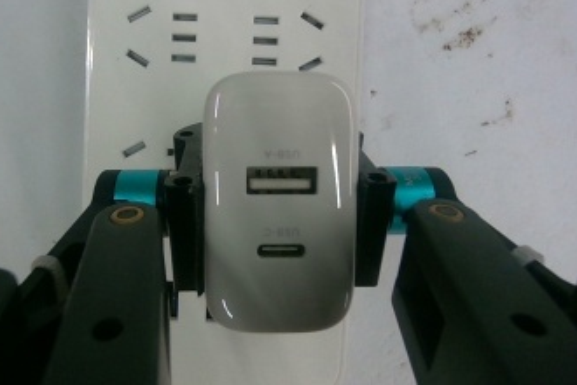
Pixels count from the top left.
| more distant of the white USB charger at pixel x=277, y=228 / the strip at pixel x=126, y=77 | the strip |
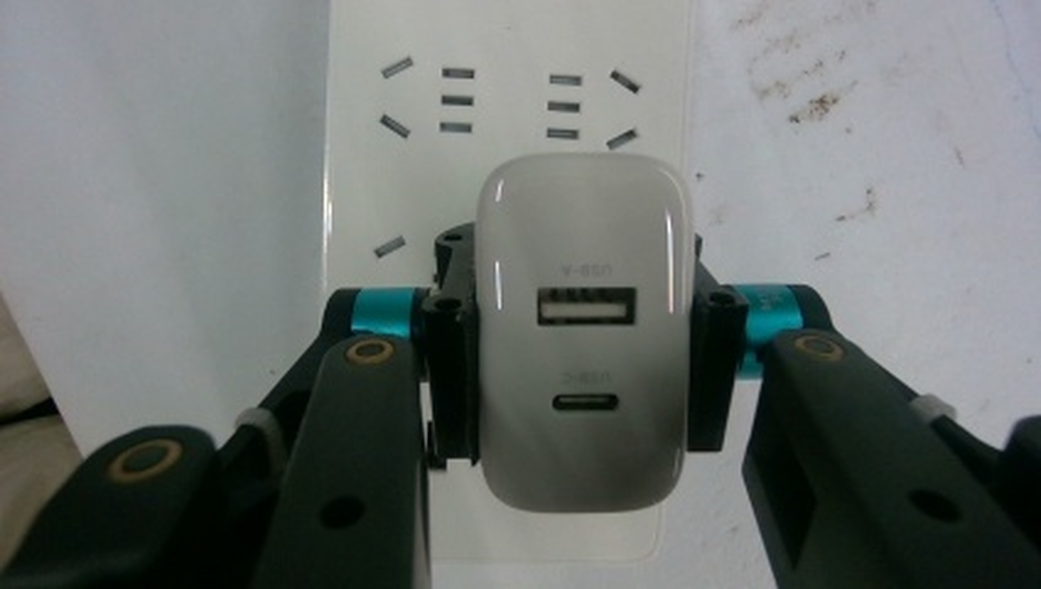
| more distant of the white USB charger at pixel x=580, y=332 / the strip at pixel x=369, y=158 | the strip |
